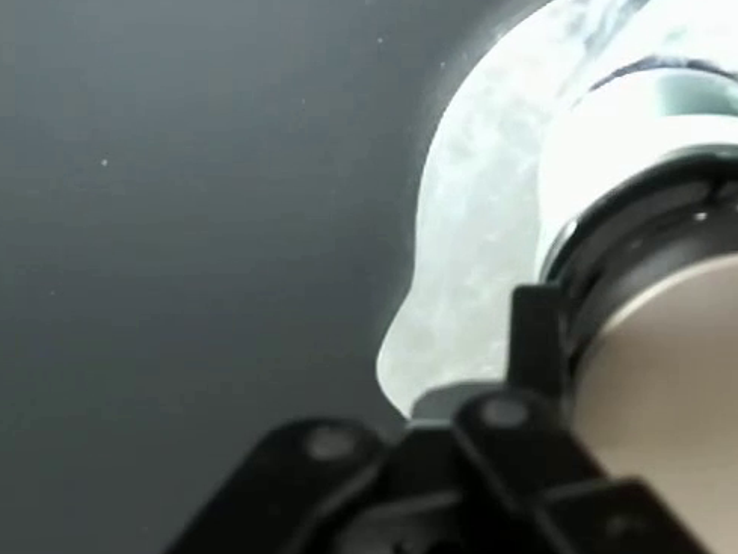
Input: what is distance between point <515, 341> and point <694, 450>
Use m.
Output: Around 0.034 m
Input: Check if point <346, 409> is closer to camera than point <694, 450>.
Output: No
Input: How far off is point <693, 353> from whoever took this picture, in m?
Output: Around 0.148 m
